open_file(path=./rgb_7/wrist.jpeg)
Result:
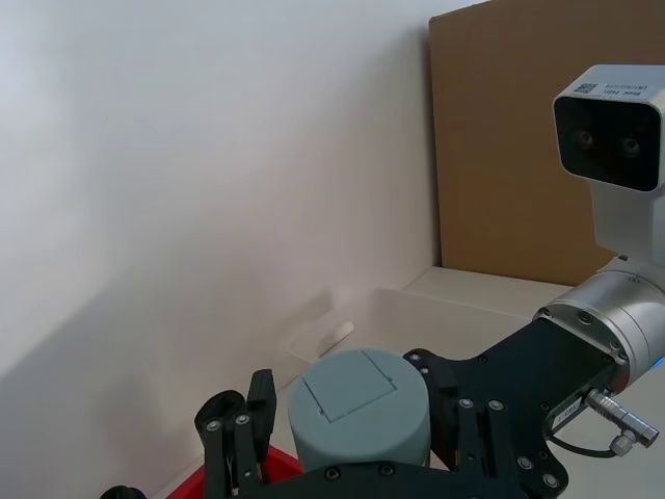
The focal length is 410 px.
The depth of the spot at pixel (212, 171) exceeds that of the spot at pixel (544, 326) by 261 millimetres.
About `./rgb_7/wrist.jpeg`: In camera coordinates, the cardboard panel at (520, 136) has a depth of 720 millimetres.
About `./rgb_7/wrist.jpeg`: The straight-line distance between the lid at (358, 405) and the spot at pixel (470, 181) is 738 millimetres.
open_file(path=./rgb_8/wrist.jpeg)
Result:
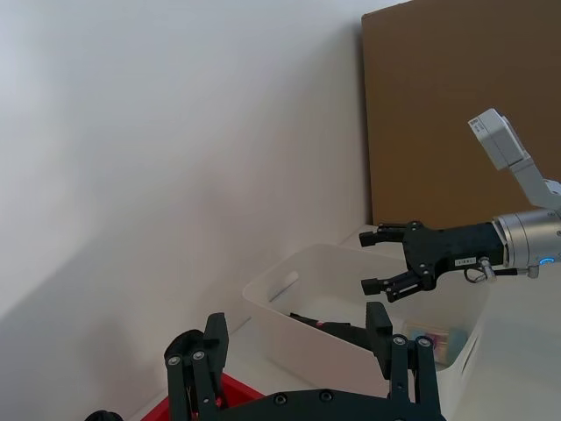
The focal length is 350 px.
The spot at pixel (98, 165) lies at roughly 411 millimetres from the camera.
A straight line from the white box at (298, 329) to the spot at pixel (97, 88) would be 378 millimetres long.
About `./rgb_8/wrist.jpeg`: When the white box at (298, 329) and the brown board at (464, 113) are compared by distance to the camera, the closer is the white box.
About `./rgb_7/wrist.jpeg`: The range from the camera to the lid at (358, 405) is 144 millimetres.
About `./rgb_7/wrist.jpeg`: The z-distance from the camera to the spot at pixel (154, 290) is 449 millimetres.
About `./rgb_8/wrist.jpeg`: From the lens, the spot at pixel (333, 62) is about 743 millimetres away.
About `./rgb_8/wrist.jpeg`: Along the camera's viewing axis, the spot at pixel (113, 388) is 447 millimetres out.
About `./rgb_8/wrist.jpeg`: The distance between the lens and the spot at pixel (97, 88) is 401 millimetres.
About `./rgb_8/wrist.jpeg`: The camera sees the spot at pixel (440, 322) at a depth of 518 millimetres.
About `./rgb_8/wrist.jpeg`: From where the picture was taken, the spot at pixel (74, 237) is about 397 millimetres away.
